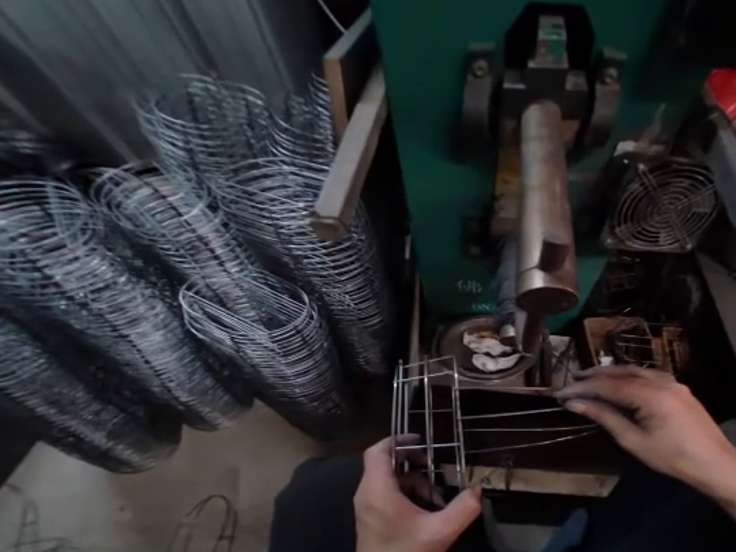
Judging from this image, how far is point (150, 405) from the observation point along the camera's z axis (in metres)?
1.030

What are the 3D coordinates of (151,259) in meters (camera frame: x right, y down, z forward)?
(-0.294, -0.022, 0.733)

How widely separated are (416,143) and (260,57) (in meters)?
0.796

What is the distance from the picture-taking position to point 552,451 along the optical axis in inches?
34.90

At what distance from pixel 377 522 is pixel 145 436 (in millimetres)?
931

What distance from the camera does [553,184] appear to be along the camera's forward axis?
1.079 ft

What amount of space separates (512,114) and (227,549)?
45.39 inches

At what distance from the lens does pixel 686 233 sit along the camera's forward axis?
0.509 m

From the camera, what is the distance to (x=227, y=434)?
1086 millimetres

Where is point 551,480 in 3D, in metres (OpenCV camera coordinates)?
(0.346, 0.518, 0.697)

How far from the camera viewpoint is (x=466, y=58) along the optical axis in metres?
0.477

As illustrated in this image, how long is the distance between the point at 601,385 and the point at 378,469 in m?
0.191

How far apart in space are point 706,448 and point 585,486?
2.034 ft

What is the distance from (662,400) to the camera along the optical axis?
23.8cm

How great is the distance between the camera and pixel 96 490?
41.04 inches

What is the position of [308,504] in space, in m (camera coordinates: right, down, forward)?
(-0.059, 0.297, 0.409)

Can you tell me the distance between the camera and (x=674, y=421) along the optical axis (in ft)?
0.746
